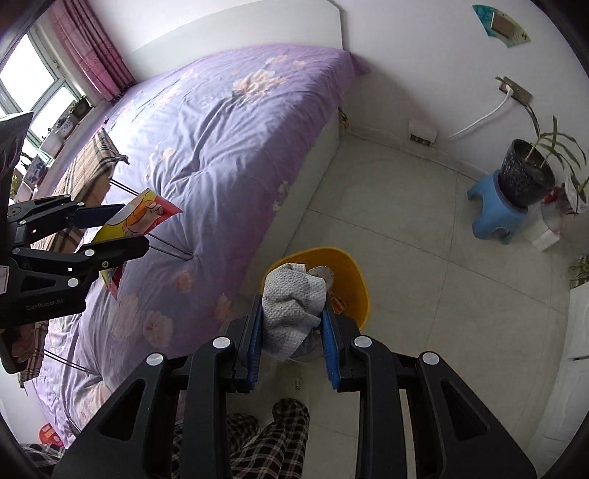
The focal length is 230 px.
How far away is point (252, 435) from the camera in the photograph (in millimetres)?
537

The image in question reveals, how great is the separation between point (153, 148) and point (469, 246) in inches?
52.42

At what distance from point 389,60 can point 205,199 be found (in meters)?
0.875

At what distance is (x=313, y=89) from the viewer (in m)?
0.574

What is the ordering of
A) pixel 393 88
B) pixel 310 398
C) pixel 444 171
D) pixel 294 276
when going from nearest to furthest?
pixel 294 276, pixel 310 398, pixel 393 88, pixel 444 171

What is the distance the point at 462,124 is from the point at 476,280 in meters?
0.685

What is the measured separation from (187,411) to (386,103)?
1.138m

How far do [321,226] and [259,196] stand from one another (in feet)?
1.549

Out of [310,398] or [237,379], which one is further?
[310,398]

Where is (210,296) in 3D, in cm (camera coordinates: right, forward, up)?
(-16.9, 42.9, -10.9)

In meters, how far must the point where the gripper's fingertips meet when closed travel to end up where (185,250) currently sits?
0.395

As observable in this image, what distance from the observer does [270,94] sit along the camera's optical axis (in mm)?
591

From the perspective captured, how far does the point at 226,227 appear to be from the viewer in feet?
1.479

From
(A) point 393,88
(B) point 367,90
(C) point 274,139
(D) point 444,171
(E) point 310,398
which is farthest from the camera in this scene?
(D) point 444,171

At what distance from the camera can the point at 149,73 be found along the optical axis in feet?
3.691

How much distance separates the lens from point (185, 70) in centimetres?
94.0

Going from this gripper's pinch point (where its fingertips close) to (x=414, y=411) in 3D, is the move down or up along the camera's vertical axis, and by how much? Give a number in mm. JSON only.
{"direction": "down", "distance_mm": 22}

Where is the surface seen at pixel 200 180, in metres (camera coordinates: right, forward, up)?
(-0.223, 0.497, 0.149)

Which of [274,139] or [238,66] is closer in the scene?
[274,139]

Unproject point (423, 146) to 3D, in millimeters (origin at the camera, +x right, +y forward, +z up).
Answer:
(651, 929, 485)

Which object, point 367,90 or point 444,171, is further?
point 444,171

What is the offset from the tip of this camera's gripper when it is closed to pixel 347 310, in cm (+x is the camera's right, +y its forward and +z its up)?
(15.4, 49.0, -15.7)

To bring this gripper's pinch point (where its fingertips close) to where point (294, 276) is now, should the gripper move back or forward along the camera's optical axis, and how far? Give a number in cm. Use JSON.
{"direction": "back", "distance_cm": 1.8}

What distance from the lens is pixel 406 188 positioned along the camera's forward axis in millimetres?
932

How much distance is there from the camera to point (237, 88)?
0.680 m

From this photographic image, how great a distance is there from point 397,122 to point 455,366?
1.098m

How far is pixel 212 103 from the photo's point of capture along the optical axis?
0.671m
